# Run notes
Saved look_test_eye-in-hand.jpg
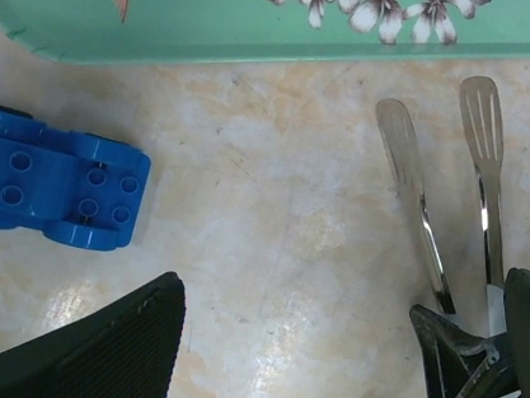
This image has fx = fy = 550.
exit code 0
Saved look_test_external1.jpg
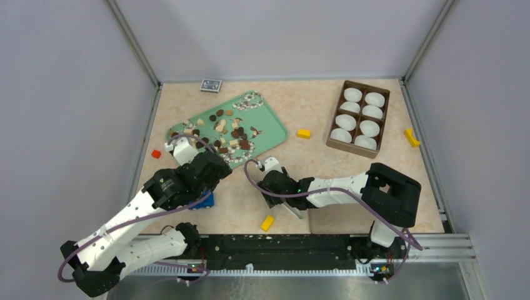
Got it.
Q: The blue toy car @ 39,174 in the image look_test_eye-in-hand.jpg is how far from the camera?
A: 27.2 cm
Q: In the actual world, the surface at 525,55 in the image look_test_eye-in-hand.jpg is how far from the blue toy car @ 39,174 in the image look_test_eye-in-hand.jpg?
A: 30.1 cm
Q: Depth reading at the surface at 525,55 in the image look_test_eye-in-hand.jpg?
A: 34.9 cm
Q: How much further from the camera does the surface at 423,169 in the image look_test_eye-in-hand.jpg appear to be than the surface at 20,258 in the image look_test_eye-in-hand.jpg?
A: 4.9 cm
